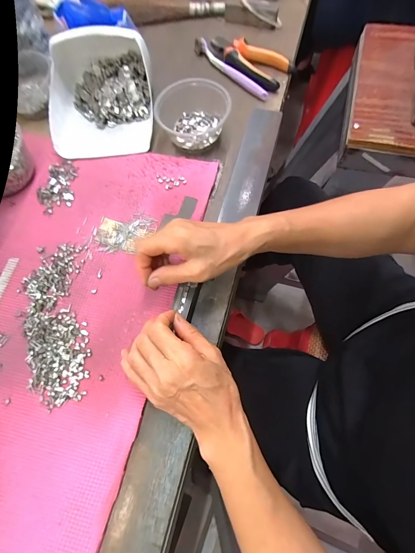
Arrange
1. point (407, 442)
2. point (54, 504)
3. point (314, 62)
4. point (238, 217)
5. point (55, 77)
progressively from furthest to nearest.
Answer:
point (314, 62), point (55, 77), point (238, 217), point (54, 504), point (407, 442)

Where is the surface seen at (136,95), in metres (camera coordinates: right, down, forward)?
(-0.110, -0.283, 0.451)

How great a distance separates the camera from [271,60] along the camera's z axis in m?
0.488

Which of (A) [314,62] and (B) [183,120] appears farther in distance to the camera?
(A) [314,62]

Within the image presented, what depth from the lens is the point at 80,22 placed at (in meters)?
0.486

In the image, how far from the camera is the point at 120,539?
0.267 m

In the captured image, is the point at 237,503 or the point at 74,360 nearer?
the point at 237,503

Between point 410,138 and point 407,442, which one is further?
point 410,138

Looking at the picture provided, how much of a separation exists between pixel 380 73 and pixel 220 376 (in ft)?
1.988

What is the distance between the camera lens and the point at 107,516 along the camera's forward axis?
10.63 inches

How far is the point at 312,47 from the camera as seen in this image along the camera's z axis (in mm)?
948

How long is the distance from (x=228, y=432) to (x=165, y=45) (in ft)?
2.096

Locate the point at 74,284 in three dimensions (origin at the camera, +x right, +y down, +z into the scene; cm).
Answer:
(-17.2, 1.1, 36.2)

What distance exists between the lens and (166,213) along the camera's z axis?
15.42 inches

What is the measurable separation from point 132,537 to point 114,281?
27.2 cm

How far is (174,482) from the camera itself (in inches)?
11.20

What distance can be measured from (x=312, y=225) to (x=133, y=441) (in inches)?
11.87

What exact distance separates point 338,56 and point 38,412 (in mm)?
1377

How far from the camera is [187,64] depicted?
0.527 m

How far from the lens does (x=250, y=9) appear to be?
0.515m

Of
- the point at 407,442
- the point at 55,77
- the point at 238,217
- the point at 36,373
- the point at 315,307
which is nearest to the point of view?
the point at 407,442

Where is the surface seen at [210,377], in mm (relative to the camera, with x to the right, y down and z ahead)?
(3, 93, 253)

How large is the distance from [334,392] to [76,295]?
14.97 inches
